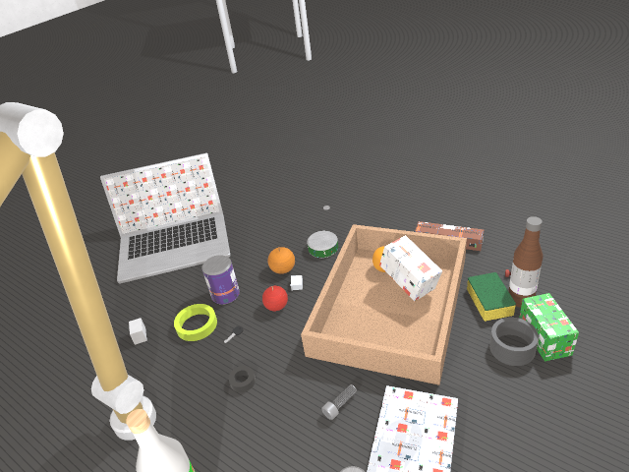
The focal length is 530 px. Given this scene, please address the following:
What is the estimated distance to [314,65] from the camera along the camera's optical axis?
260.4cm

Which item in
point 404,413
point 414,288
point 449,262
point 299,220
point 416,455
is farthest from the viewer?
point 299,220

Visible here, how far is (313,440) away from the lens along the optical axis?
1039 mm

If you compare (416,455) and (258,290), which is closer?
(416,455)

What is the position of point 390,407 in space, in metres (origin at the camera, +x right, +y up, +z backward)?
(0.150, -0.338, -1.046)

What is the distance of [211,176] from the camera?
5.325ft

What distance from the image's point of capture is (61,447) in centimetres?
109.1

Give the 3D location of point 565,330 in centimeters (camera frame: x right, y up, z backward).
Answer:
(51.2, -19.3, -108.3)

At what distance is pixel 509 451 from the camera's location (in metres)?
0.97

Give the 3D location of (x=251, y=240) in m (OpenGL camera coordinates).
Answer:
(-0.186, -0.013, -1.563)

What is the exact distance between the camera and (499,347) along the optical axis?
1.11 meters

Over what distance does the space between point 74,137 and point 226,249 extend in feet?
3.85

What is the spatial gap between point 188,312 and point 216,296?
3.14 inches

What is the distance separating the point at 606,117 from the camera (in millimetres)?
1880

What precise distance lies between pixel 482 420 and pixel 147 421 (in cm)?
62.9

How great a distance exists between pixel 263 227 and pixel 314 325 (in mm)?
492

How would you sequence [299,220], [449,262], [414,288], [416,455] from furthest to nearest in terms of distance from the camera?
[299,220]
[449,262]
[414,288]
[416,455]

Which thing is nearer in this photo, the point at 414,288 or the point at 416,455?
the point at 416,455

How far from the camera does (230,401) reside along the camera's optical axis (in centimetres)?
113.1

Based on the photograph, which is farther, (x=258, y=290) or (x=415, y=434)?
(x=258, y=290)

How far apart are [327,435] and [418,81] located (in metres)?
1.71

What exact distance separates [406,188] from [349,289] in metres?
0.48

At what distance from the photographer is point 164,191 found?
161.1 cm
